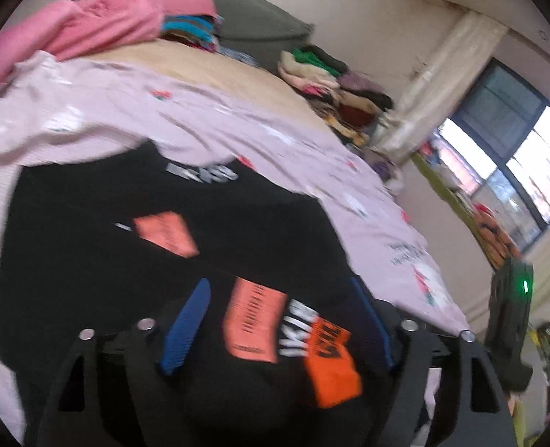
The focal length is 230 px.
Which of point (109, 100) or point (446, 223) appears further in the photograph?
point (446, 223)

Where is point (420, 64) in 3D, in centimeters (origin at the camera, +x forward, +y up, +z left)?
(145.0, 158.7, -144.5)

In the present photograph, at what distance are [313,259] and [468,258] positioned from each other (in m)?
1.760

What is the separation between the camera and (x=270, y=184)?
32.6 cm

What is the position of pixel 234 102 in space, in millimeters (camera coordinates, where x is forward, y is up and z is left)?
(516, 312, 106)

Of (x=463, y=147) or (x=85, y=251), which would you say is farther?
(x=463, y=147)

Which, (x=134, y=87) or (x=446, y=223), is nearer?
(x=134, y=87)

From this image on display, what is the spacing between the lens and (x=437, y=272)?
51.9 cm

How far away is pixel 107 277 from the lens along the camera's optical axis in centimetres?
12.4

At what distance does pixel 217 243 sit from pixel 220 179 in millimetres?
96

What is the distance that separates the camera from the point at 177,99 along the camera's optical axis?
1.297 ft

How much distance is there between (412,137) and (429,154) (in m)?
0.447

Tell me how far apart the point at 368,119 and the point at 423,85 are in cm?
69.1

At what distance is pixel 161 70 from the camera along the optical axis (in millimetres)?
521

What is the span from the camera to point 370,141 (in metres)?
1.825

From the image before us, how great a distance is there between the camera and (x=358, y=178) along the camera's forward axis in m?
0.653

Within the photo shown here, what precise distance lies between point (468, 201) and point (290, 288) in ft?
6.690

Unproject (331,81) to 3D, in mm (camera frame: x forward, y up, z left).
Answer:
(1428, 1080, -430)

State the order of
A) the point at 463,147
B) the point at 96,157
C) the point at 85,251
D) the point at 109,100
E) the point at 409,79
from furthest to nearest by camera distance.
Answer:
1. the point at 463,147
2. the point at 409,79
3. the point at 109,100
4. the point at 96,157
5. the point at 85,251

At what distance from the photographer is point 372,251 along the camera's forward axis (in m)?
0.394

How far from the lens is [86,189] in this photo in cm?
14.9

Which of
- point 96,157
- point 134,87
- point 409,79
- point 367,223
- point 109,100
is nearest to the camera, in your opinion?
point 96,157

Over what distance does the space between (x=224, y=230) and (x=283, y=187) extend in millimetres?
174
